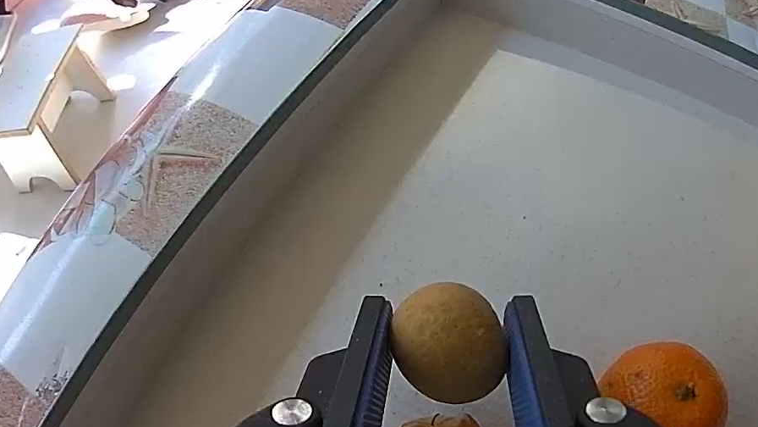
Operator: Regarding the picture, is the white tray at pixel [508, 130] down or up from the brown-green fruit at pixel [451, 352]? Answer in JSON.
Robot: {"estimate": "up"}
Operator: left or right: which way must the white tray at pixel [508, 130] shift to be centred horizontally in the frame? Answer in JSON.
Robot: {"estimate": "left"}
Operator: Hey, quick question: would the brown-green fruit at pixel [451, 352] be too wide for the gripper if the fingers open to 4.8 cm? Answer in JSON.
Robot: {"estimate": false}
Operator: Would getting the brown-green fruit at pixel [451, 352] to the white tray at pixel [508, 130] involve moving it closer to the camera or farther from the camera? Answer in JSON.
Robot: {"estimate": "farther"}
